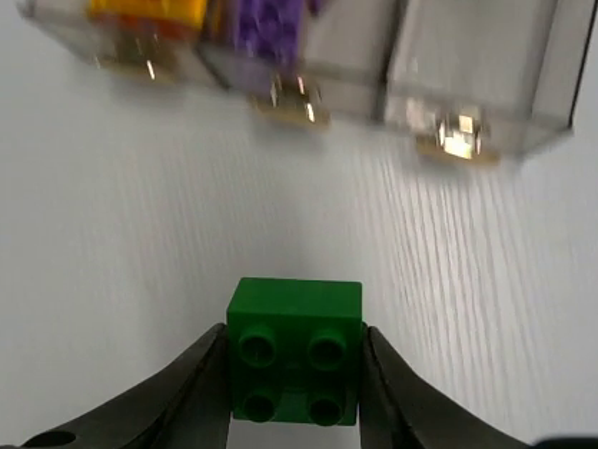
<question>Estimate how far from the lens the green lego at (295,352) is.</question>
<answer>131 mm</answer>
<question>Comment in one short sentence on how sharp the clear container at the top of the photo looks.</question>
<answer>The clear container looks blurry and out of focus.</answer>
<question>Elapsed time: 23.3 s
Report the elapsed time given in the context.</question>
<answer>23.3 s</answer>
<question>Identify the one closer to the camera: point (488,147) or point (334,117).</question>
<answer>Point (488,147)</answer>
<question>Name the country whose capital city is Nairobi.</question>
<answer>Kenya</answer>
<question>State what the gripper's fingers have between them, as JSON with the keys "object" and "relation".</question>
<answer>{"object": "green toy brick", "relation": "between the gripper fingers"}</answer>
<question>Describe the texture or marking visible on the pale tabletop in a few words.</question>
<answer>Faint wood-grain lines</answer>
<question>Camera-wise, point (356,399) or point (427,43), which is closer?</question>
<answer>Point (356,399)</answer>
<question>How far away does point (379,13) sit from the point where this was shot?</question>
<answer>299 mm</answer>
